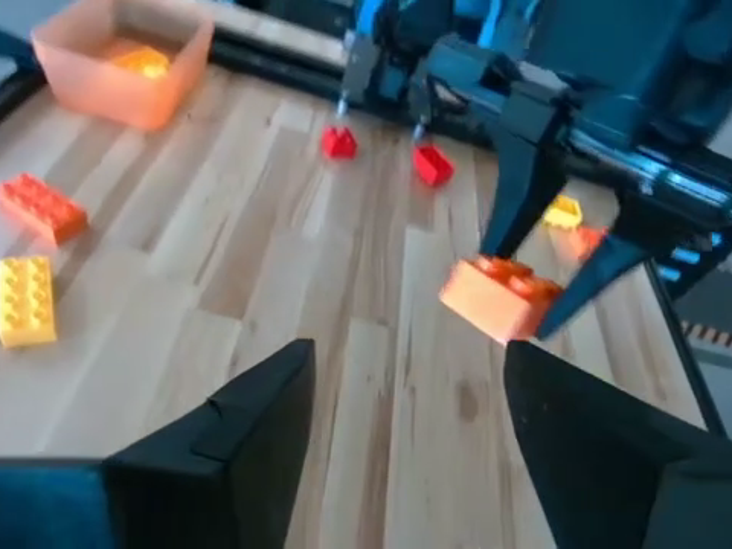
Of the surface at (154, 494) and the surface at (407, 513), the one nearer the lens is the surface at (154, 494).
The camera is separated from the surface at (497, 430) by 40.0 cm.
Looking through the camera, the surface at (601, 359) is about 48.5 cm away.
The range from the camera to the surface at (231, 267) is 43.4 cm.
In the real scene, the surface at (601, 359) and the surface at (497, 430) are separated by 15.9 cm, point to point.
The surface at (273, 317) lies at roughly 41.2 cm from the camera.
The 3D distance between the surface at (407, 513) and the surface at (273, 317) comes to 18.2 cm.
